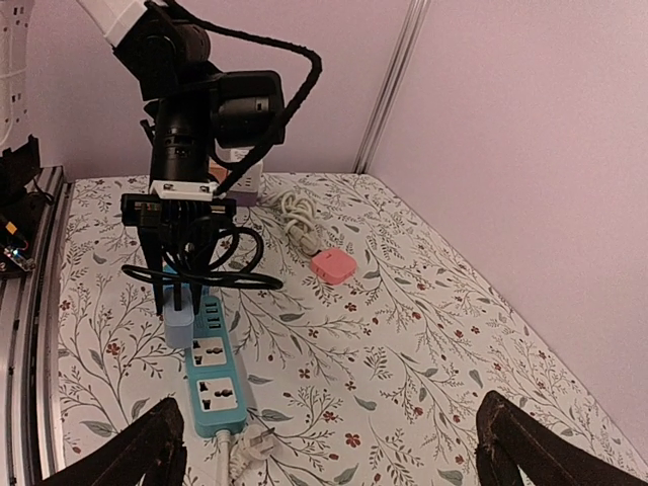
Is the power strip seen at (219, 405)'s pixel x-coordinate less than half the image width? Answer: yes
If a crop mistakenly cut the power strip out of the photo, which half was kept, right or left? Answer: right
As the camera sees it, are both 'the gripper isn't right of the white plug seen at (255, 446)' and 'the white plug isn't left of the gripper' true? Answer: no
